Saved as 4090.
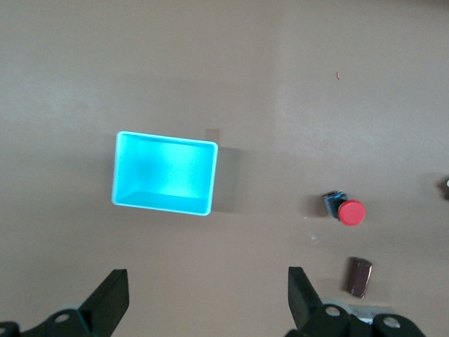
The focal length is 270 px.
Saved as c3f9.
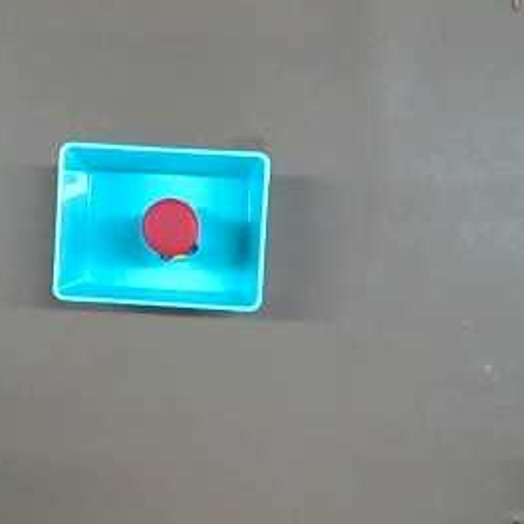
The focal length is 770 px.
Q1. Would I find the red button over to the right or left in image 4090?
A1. right

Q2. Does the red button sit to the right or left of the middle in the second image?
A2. left

